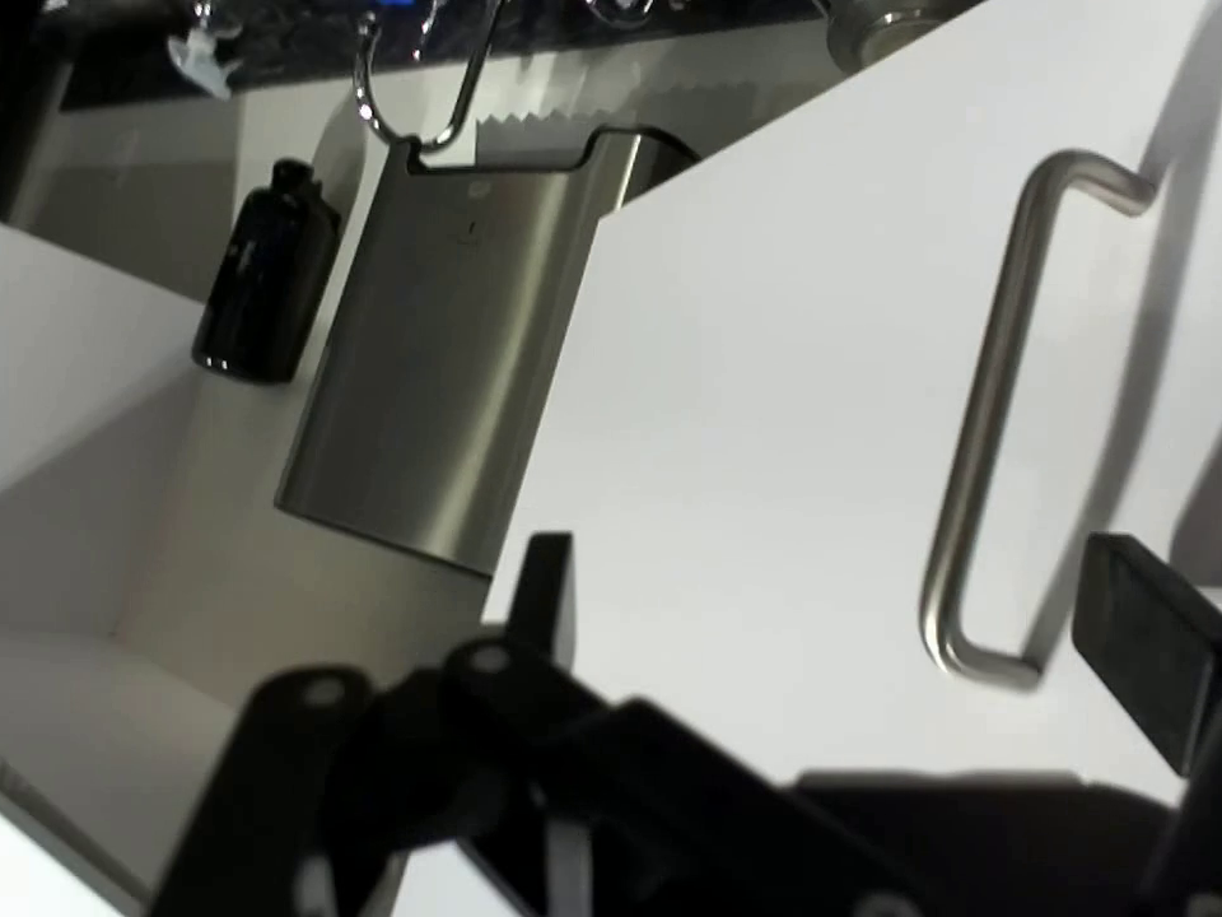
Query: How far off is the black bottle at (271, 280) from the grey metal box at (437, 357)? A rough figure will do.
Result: 53 cm.
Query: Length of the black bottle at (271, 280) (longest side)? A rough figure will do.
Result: 30 cm.
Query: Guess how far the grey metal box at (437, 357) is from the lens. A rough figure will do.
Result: 81 cm.
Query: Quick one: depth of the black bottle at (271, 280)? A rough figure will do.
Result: 122 cm.
